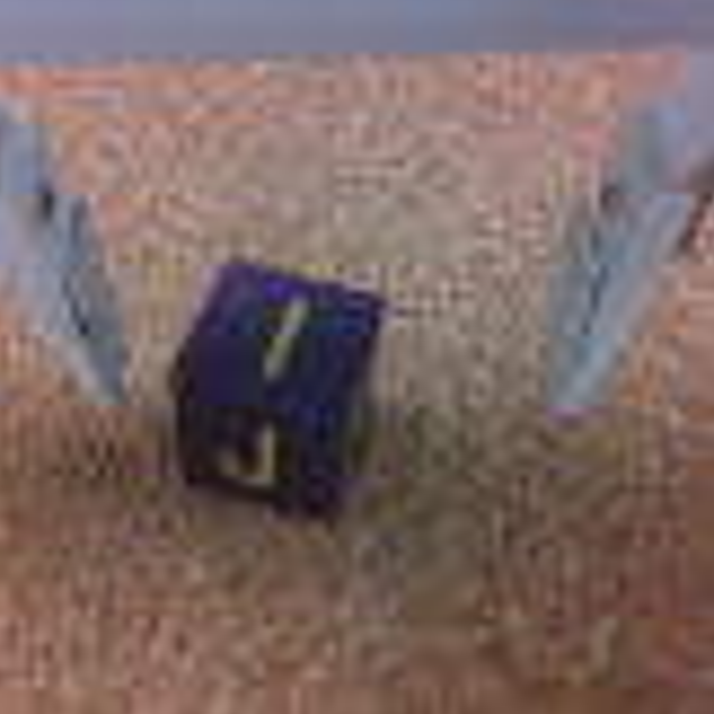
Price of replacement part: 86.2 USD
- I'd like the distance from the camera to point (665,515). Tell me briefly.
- I'd estimate 20 cm.
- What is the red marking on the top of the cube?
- The marking is yellow, a single straight line.
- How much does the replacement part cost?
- 86.2 USD
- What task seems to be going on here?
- Probably picking up a block with the gripper.
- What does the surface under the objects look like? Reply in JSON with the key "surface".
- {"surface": "speckled brown, like cork"}
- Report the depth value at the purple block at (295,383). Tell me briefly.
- The camera is 16 cm from the purple block at (295,383).
